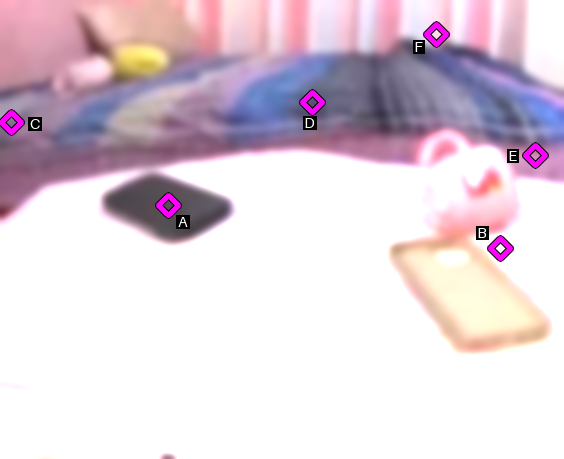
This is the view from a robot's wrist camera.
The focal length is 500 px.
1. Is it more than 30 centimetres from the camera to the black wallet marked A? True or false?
True.
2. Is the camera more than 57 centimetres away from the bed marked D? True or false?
True.
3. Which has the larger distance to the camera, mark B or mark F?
Mark F.
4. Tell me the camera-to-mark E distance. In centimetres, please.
90.8 centimetres.
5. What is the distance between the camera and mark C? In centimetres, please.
130.6 centimetres.
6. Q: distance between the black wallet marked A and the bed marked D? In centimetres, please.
64.3 centimetres.
